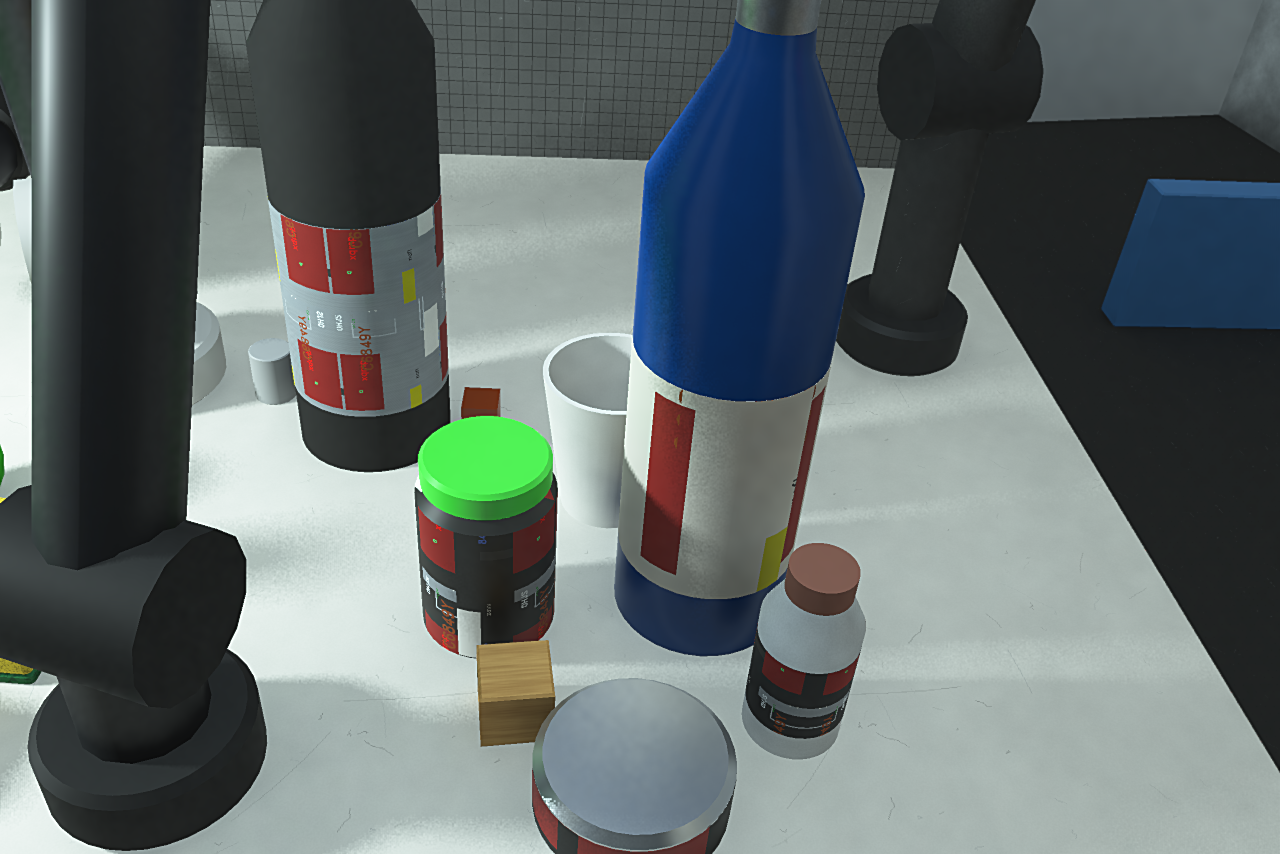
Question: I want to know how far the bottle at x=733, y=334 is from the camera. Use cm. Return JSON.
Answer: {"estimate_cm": 44.9}

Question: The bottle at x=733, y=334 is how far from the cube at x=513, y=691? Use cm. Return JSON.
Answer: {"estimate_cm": 18.3}

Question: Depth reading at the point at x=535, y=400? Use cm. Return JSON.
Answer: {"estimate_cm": 72.1}

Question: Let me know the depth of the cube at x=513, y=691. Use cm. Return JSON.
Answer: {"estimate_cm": 49.5}

